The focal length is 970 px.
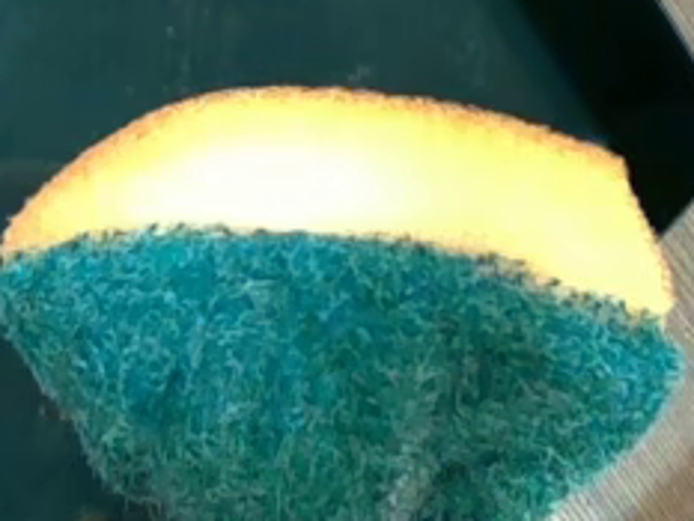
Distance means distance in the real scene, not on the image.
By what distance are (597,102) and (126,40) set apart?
13.4 cm

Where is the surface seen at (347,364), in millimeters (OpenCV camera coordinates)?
(0, 8, 73)

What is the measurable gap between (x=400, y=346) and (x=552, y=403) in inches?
0.60

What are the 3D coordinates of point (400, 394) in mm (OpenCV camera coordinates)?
(4, 10, 74)

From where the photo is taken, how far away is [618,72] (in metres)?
0.270

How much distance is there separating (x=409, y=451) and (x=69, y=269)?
3.0 centimetres

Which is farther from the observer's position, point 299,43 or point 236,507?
point 299,43

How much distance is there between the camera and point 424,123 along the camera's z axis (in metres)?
0.077

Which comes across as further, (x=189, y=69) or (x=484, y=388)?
(x=189, y=69)

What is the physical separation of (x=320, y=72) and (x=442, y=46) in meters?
0.037

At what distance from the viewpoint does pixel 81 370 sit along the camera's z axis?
7.7 cm

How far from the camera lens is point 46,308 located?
3.02 inches

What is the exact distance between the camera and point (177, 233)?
71mm

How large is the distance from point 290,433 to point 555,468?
2.6 centimetres

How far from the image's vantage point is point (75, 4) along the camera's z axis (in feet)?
0.743

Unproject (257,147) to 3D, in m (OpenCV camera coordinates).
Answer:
(-0.007, -0.009, 0.074)

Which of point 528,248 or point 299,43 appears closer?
point 528,248

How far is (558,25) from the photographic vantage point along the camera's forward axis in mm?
271

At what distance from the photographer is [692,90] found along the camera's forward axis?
25.6cm

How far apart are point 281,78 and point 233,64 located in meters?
0.013

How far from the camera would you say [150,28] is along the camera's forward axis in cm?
23.4
